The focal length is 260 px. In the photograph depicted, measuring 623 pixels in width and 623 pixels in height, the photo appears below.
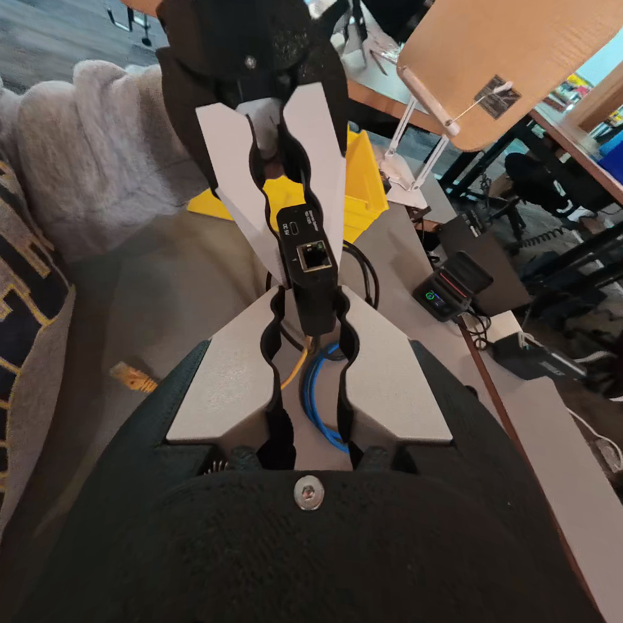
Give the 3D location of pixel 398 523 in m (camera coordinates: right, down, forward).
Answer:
(0.015, 0.037, 0.046)

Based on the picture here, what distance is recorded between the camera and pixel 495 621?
0.037m

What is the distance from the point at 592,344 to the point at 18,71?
12.494ft

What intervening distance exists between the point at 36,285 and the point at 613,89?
10.456ft

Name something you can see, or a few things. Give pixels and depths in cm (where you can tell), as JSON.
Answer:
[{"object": "blue cord", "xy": [309, 393]}, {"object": "yellow bin", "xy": [364, 192], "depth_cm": 44.2}]

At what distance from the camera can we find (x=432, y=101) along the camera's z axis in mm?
496

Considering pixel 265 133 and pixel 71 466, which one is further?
pixel 71 466

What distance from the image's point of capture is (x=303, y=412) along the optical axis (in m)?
0.297

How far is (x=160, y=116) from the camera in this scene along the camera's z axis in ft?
0.645

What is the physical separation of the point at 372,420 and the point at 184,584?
4.7cm

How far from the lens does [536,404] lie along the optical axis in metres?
0.437

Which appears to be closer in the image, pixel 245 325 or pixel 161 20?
pixel 245 325

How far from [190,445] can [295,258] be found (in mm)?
85

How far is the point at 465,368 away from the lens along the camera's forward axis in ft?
1.380

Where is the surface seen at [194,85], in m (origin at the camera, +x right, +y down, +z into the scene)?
(-0.059, -0.115, 0.133)

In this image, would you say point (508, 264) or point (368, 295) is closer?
point (368, 295)

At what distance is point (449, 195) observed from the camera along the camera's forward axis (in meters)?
2.347

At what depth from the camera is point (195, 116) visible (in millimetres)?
133
